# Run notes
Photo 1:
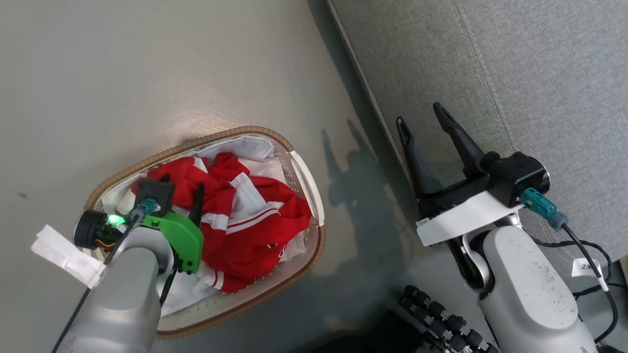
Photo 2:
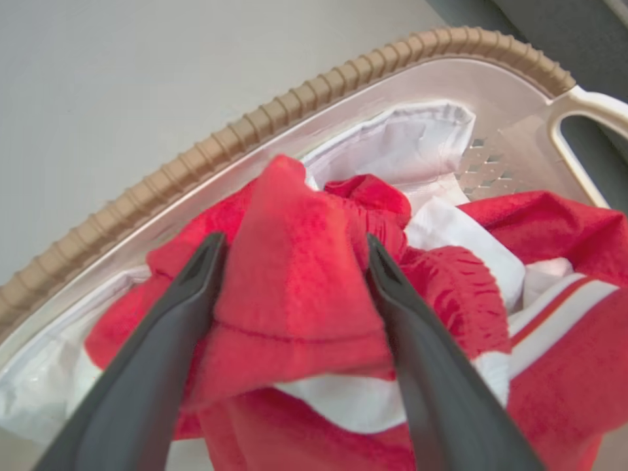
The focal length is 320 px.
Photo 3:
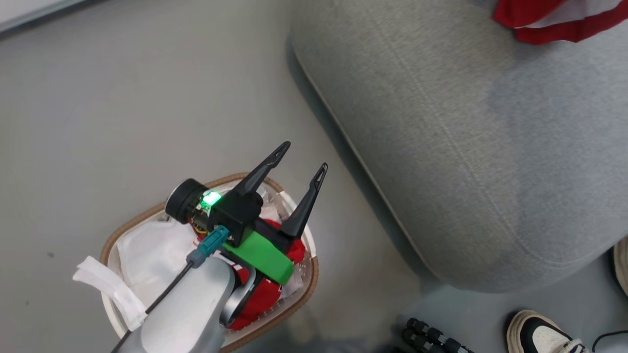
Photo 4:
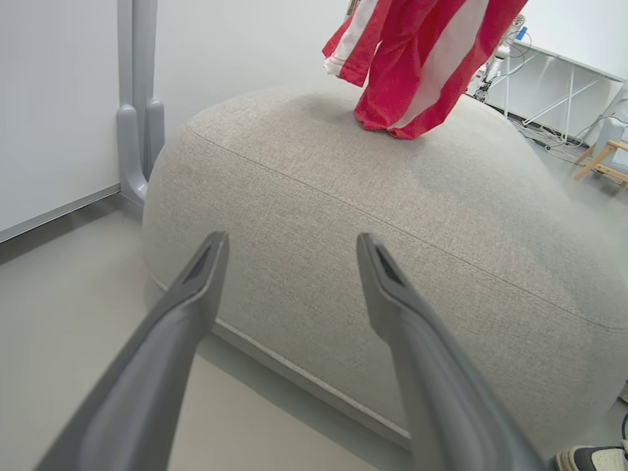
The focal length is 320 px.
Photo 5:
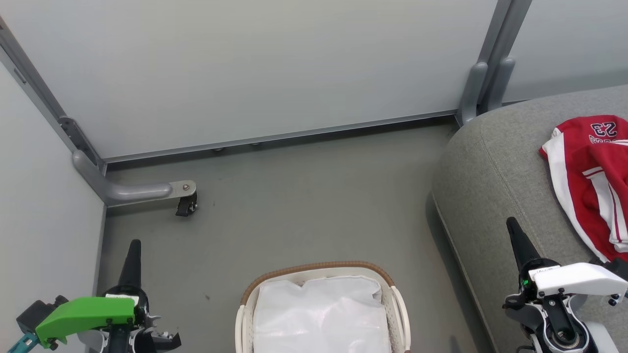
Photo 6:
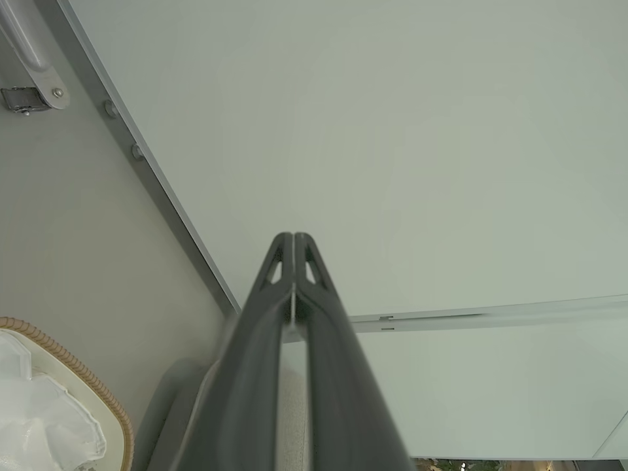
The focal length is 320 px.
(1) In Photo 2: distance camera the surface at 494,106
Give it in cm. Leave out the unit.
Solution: 16.4
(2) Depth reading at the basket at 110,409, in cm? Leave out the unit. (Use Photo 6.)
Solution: 37.7
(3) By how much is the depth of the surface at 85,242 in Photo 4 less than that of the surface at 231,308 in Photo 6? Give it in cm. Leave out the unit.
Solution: 43.2
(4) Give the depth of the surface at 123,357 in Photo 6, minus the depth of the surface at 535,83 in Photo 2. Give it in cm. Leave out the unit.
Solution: 41.5
